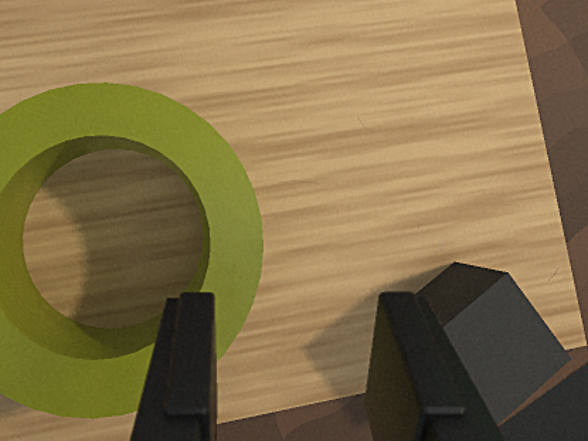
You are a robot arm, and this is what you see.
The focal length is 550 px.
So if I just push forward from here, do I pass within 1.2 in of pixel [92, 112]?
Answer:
No
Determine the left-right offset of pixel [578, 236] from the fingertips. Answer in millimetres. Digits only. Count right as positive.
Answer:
+153
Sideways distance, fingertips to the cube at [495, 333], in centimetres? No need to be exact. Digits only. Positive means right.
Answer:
+9
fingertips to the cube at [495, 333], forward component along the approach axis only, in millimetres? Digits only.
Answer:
87
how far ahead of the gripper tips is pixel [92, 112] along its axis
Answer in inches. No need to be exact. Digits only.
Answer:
4
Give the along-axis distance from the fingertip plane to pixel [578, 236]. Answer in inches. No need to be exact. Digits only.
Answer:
6
